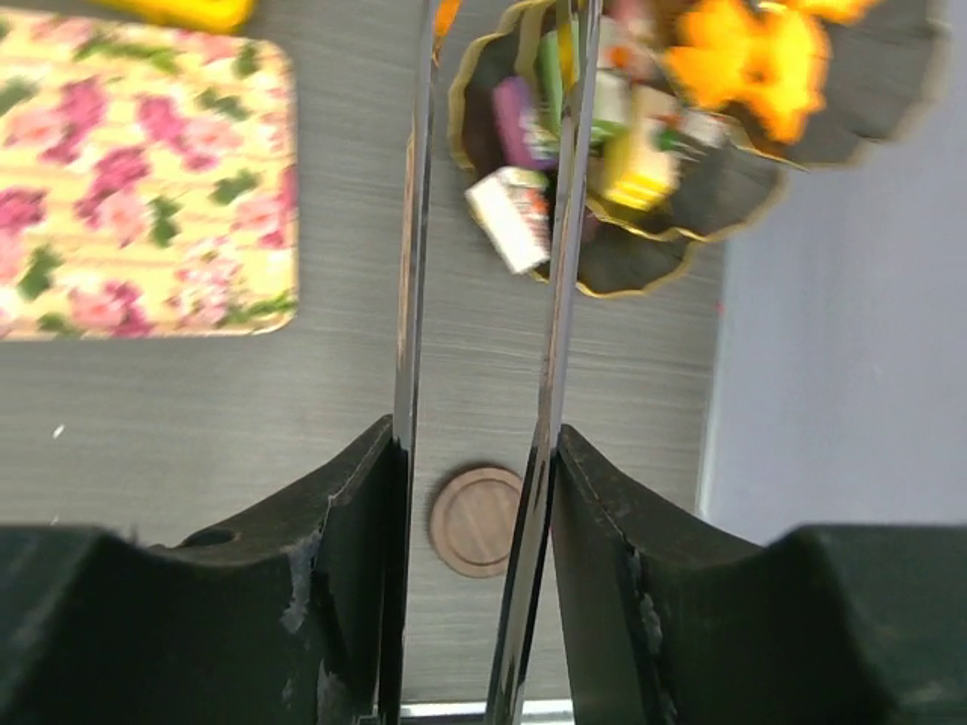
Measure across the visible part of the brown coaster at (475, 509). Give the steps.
Actual size ≈ 8.4 cm
Opposite edges: (462, 574), (482, 468)
Size in pixels = √((482 - 462)² + (574 - 468)²) = 108 px
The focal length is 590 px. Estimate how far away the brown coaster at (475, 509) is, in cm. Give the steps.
Distance from the camera = focal length × actual size / size in pixels = 590 × 8.4 / 108 = 45.9 cm
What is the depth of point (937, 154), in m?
0.414
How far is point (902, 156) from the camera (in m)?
0.439
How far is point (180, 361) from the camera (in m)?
0.423
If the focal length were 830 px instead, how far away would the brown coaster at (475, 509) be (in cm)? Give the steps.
Distance from the camera = focal length × actual size / size in pixels = 830 × 8.4 / 108 = 64.6 cm
